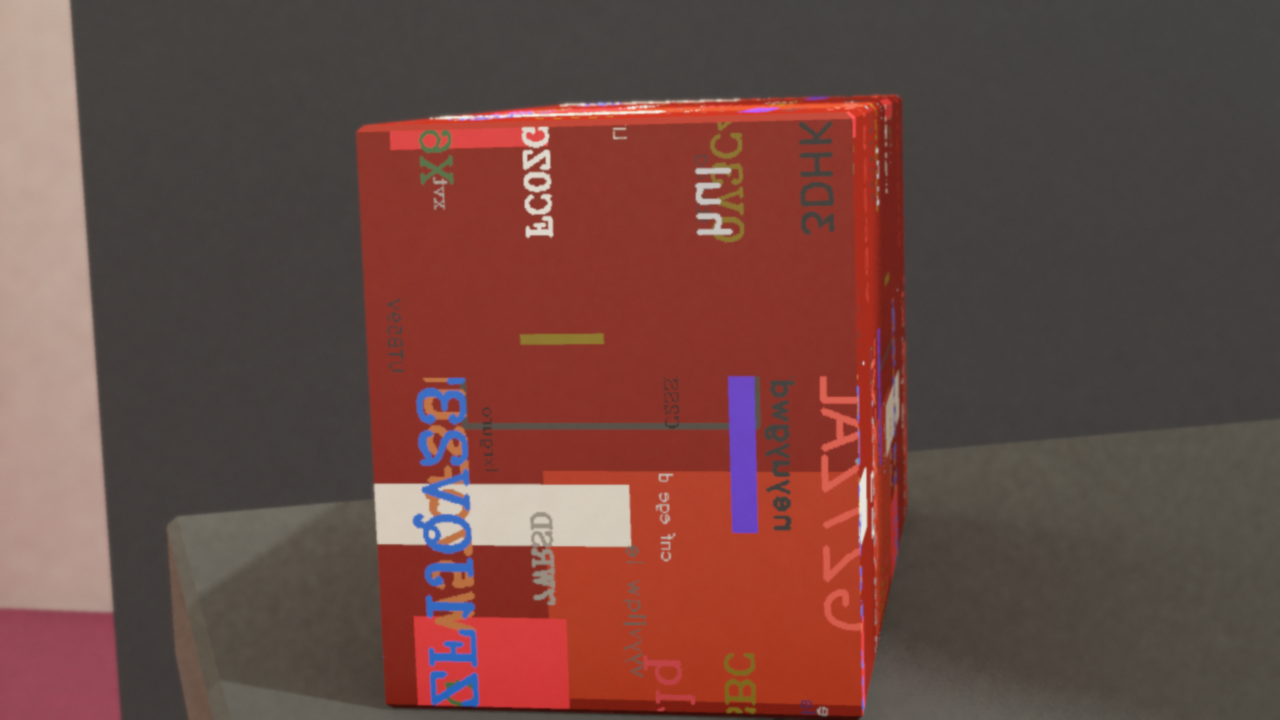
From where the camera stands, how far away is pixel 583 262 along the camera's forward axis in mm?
257

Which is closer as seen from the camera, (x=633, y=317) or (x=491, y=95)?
(x=633, y=317)

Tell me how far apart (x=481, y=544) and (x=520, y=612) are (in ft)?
0.034

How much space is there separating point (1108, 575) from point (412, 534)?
0.409ft

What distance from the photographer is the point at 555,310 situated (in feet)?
0.850

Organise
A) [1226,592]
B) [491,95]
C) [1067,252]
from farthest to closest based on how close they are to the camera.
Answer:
[1067,252], [491,95], [1226,592]

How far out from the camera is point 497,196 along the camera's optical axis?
0.258 metres

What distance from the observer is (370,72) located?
0.612 m

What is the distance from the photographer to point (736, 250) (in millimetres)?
254

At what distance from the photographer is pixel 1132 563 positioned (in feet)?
1.105

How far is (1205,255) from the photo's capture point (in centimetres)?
69.9

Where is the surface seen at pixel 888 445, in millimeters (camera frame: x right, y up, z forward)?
(40, -14, 321)

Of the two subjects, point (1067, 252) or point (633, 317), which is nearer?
point (633, 317)

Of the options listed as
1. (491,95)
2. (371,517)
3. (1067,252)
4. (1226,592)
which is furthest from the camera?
(1067,252)

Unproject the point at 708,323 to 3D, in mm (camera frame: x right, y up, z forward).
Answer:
(9, 5, 256)

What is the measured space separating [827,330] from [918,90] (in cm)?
42.3

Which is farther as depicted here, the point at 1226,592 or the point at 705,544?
the point at 1226,592

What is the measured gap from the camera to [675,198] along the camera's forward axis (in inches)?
10.01

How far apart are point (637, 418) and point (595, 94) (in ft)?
1.261

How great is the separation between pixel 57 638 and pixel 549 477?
2935mm

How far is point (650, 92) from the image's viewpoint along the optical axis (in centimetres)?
63.7

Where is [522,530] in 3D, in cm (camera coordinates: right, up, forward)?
(-1.5, -2.2, 26.4)
